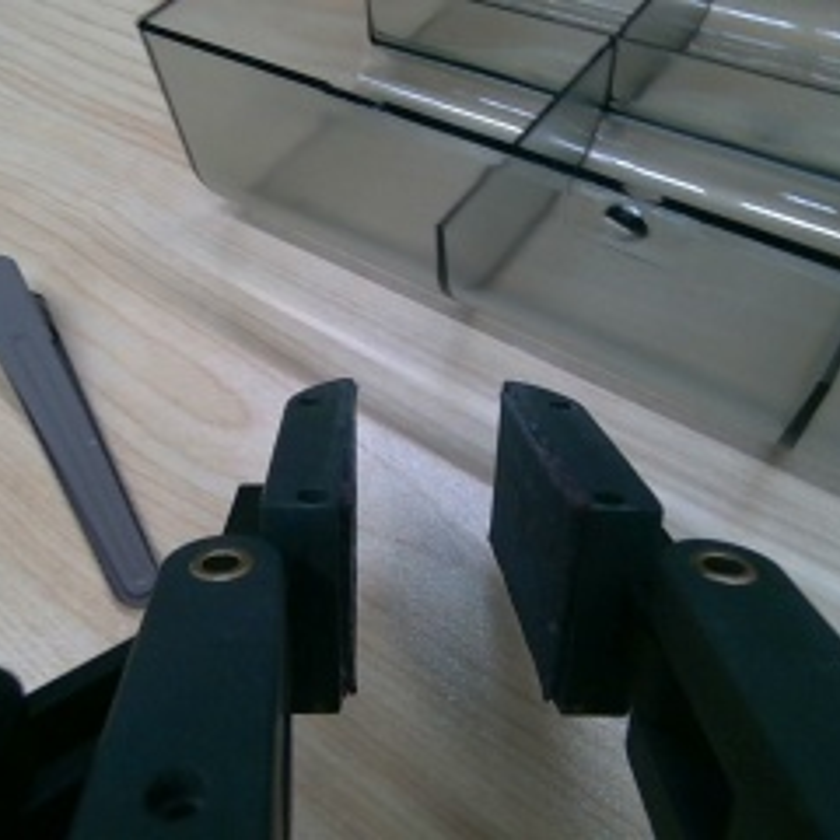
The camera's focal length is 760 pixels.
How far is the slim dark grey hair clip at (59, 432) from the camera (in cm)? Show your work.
Real span ≈ 1.0 cm
Edges: (39, 441), (93, 417)
Apparent span = √((93 − 39)² + (441 − 417)²) = 59 px
Depth = focal length × real span / apparent span = 760 × 1.0 / 59 = 12.9 cm
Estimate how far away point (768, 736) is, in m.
0.050
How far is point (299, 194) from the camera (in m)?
0.141
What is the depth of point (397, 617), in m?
0.113
